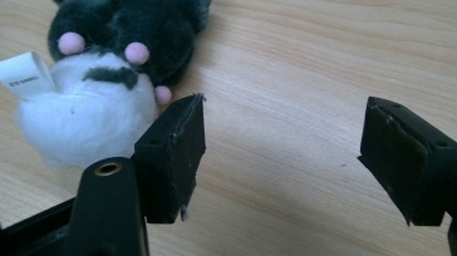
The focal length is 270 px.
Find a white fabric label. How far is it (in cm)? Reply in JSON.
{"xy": [23, 77], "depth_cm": 9.9}
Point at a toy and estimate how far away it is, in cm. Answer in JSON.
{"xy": [104, 74], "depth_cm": 11.3}
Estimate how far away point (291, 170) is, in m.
0.152
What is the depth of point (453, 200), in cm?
6.8
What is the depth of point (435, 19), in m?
0.211
